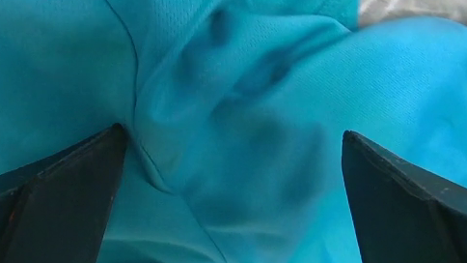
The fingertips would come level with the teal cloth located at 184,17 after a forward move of 2.1 centimetres.
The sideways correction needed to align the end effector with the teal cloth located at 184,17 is 1.6 centimetres left.
